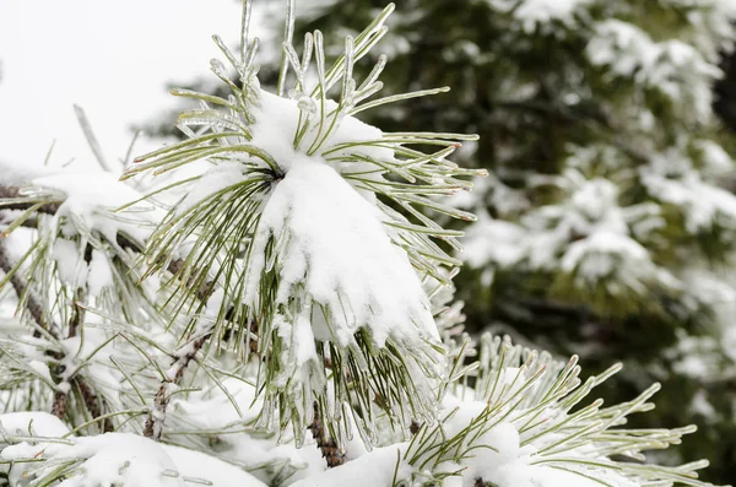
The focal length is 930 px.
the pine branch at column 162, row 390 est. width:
0.4 in
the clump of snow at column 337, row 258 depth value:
18.2 in
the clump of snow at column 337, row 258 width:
3.1 in
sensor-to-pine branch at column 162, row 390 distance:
20.9 in
